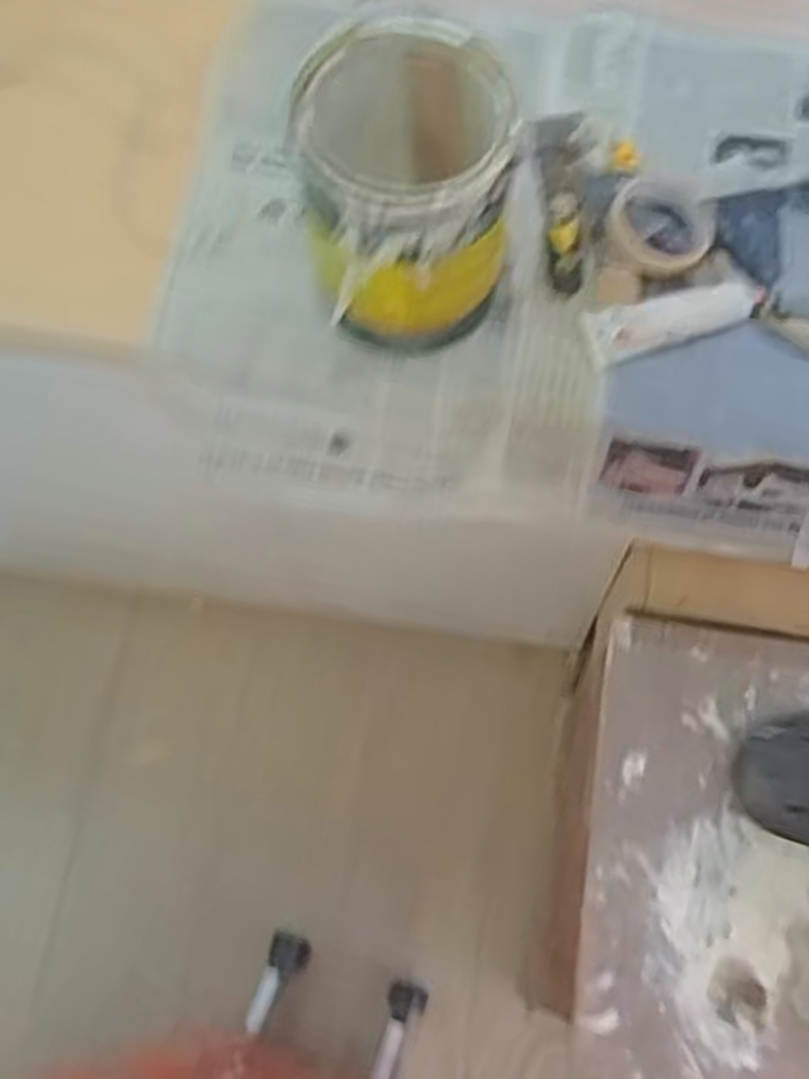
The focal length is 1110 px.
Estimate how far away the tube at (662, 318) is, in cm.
94.9
